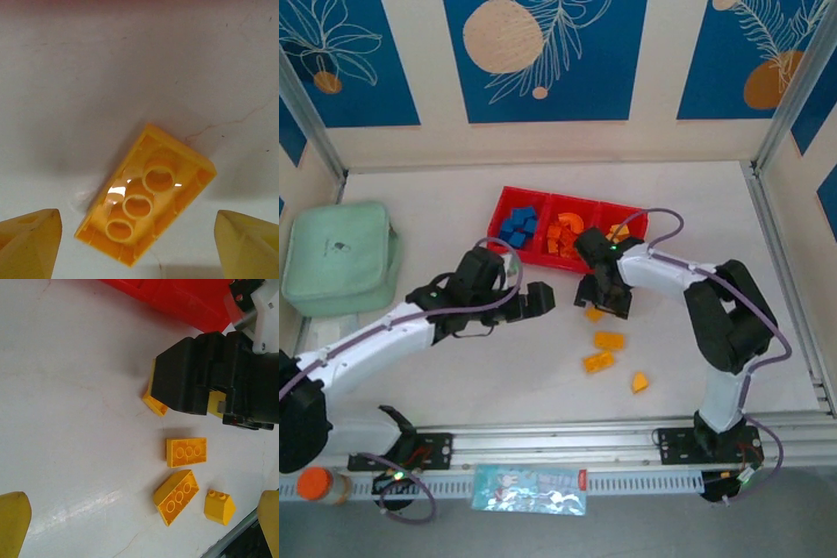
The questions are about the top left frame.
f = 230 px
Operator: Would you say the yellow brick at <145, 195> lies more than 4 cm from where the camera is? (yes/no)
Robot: Yes.
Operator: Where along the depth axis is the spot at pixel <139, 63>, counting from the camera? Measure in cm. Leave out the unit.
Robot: 8.6
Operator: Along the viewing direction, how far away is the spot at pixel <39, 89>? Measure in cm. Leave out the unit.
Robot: 9.3
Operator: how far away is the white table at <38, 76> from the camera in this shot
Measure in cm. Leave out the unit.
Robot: 9.1
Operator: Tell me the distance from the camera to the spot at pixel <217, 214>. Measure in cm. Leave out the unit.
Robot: 9.3
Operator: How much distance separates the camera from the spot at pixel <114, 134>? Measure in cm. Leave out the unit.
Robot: 9.7
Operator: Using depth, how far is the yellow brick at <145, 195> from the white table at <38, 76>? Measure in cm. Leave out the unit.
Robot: 6.5
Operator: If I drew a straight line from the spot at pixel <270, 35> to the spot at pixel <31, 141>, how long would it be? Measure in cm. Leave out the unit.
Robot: 10.4
